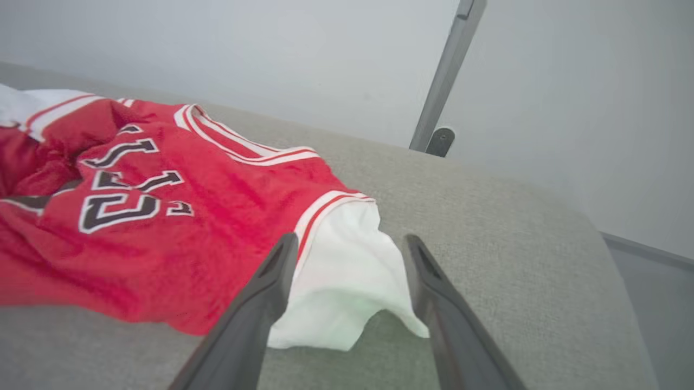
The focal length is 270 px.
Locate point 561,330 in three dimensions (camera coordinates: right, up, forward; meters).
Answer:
(0.189, -0.120, 0.226)

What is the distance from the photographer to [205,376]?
0.186 feet

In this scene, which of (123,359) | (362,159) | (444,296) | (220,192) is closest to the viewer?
(444,296)

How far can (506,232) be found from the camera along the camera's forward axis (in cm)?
29.0

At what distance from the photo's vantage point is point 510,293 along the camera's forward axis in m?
0.24

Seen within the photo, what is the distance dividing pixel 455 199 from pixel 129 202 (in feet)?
0.99

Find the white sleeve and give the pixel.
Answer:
(341, 282)

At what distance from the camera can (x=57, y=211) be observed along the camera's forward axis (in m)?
0.16

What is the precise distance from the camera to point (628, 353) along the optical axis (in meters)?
0.22

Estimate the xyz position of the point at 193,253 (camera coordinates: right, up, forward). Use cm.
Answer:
(-10.4, -4.1, 18.4)

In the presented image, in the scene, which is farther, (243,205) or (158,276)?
(243,205)

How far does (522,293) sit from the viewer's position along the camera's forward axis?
0.24 m

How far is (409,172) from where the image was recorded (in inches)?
12.78

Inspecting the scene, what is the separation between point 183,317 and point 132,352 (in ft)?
0.12

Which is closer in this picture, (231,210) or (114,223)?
(114,223)

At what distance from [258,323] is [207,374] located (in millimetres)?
16

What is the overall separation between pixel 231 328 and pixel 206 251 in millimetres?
138

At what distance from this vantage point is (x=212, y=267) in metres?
0.18

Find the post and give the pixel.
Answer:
(444, 70)
